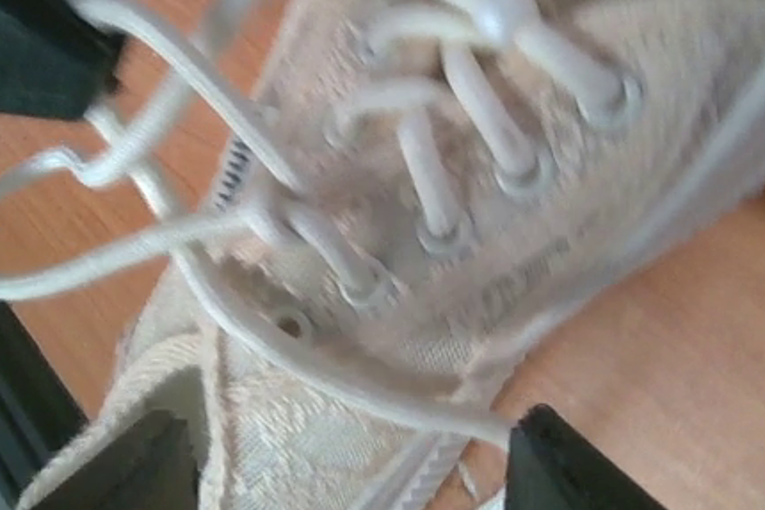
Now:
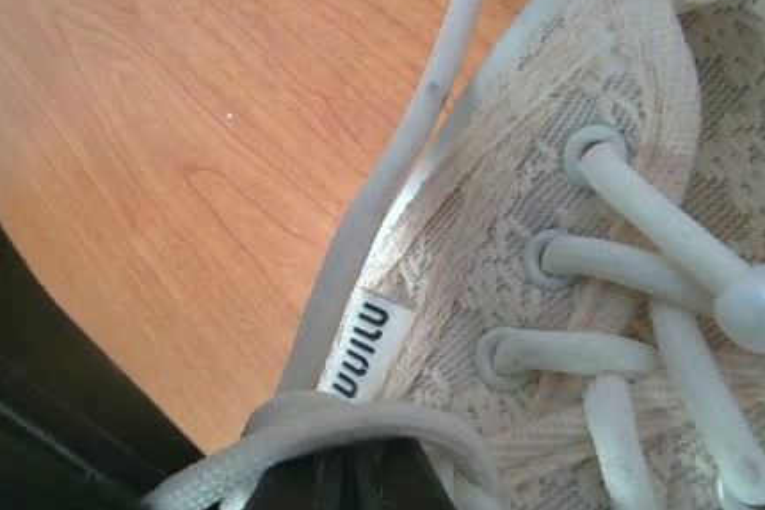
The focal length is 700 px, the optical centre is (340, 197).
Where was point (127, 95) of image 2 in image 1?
hidden
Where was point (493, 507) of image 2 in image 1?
[331, 211]
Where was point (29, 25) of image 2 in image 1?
out of view
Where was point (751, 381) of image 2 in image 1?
[508, 81]
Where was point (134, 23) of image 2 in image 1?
out of view
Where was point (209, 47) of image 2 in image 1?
out of view
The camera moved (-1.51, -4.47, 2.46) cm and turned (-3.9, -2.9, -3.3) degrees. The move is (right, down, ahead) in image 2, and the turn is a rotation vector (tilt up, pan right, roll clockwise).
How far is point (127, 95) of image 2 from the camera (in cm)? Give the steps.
In image 1: hidden, so can't triangulate
Depth by eye ≈ 25.8 cm
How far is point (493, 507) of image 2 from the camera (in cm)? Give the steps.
In image 1: (331, 211)
Lens distortion: small
Without the rotation = (331, 211) rotated by (3.9, 2.9, 3.3) degrees = (367, 164)
Disparity in y = 164 − 507 = -343 px
Pixels from centre = 164 − 197 = -33 px
Depth = (focal length × move down − pixels from centre × move ahead) / disparity = (700 × (-4.47) − (-33) × 2.46) / (-343) = (-3129 − (-81.18)) / (-343) = -3047.82 / (-343) = 8.9 cm
